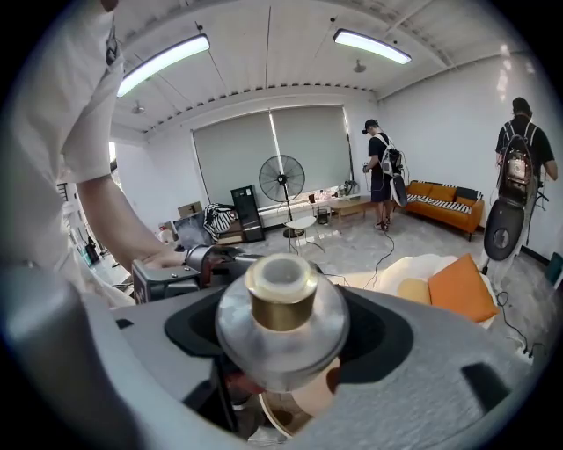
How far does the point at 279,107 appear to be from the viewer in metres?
2.39

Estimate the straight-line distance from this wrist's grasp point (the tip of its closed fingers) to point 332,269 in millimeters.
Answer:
1577

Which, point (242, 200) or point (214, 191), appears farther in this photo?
point (214, 191)

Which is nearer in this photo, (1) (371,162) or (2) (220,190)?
(1) (371,162)

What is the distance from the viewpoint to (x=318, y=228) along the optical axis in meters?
2.63

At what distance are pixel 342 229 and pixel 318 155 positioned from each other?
1.81 metres

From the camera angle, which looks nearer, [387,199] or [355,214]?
[387,199]

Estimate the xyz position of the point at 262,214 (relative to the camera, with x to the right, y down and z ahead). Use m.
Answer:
(-0.462, -0.159, 2.944)

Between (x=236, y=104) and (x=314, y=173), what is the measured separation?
2278 millimetres

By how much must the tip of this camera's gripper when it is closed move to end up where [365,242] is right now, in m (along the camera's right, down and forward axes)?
(1.247, 0.252, 1.701)

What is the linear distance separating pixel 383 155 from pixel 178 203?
4037 mm

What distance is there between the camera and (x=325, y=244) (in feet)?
6.65

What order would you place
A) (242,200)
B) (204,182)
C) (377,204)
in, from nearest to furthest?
(377,204) < (242,200) < (204,182)

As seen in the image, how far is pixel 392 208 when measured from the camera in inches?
101.27

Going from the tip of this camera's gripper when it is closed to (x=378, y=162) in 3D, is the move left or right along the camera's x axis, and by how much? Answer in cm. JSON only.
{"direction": "right", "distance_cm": 135.3}

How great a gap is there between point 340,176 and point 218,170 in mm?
2922

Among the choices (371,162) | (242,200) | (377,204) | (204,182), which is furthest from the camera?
(204,182)

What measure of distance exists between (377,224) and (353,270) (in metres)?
1.25

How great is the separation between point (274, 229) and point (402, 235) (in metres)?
2.49

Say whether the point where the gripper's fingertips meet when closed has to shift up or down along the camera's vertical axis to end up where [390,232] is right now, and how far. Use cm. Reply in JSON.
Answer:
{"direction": "down", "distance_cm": 12.1}

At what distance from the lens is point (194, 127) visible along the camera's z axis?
2193mm

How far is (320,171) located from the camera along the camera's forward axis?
117.89 inches

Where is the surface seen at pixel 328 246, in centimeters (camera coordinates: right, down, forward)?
(69.1, 37.6, 195.0)

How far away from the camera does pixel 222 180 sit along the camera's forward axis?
9.110 ft

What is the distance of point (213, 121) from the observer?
224.4 cm

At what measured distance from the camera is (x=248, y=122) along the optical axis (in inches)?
96.48

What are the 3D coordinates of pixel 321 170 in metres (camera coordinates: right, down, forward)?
(0.913, -1.219, 2.990)
